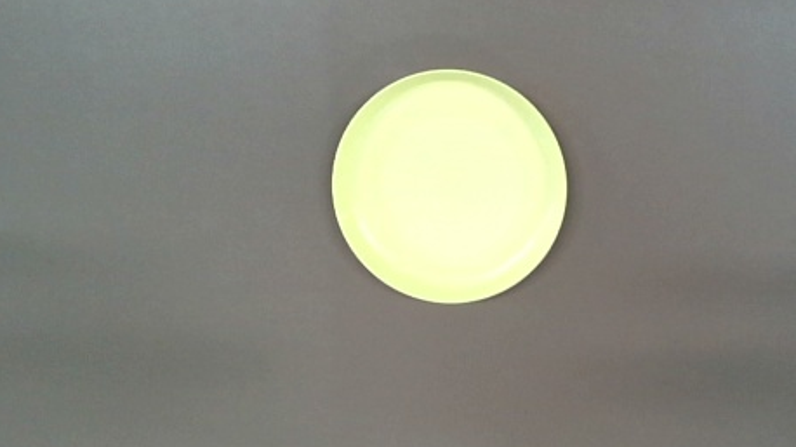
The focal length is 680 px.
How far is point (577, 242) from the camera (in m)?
0.561
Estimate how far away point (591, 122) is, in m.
0.538
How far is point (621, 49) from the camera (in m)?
0.525
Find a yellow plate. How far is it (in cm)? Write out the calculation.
Position in the image: (451, 186)
Endpoints: (332, 186), (565, 186)
Size in pixels = 565 - 332 = 233 px
Actual size: about 18.6 cm
Depth = focal length * actual size / size in pixels = 680 * 18.6 / 233 = 54.3 cm
